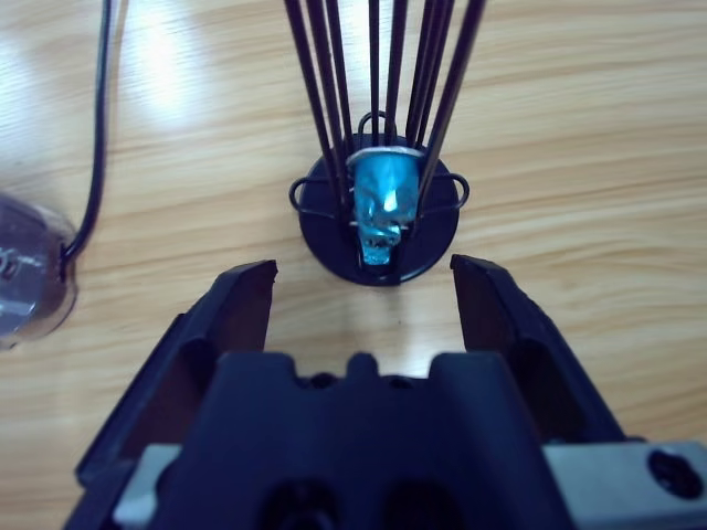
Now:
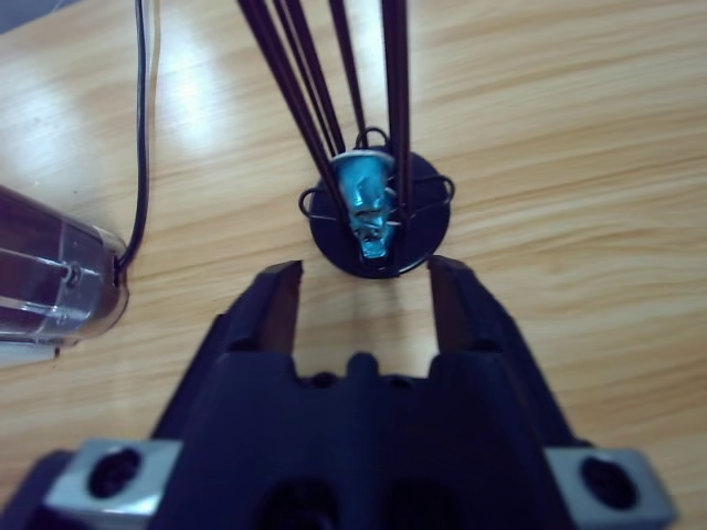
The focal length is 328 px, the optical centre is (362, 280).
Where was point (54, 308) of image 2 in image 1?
out of view
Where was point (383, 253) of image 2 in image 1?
[387, 259]
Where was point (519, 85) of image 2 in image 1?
[537, 80]
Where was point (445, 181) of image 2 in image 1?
[456, 181]
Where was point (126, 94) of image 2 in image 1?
[84, 50]
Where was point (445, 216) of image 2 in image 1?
[454, 221]
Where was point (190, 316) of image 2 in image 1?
[152, 319]
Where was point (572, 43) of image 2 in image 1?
[593, 40]
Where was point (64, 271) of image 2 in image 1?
[1, 260]
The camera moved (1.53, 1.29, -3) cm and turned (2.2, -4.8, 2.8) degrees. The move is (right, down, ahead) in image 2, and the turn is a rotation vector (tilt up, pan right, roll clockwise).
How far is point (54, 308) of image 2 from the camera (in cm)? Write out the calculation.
Match in image 1: out of view, so can't triangulate
Depth ≈ 21.7 cm
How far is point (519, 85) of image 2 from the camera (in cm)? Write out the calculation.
Match in image 1: (537, 80)
Lens distortion: small
With the camera's turn undone = (537, 80) rotated by (-2.2, 4.8, -2.8) degrees = (559, 79)
Shift in x = 559 - 519 = 40 px
Pixels from centre = 559 - 362 = 197 px
Depth = (focal length × move right - pixels from centre × move ahead) / shift = (328 × 1.53 - 197 × (-3)) / 40 = (501.84 - (-591)) / 40 = 1092.84 / 40 = 27.3 cm
